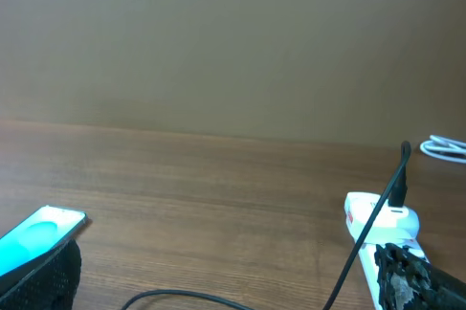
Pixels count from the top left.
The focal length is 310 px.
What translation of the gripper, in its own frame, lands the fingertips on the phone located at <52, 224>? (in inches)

Left: 8.4 in / down: 6.6 in / forward: 8.7 in.

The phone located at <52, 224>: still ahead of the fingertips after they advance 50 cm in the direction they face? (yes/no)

No.

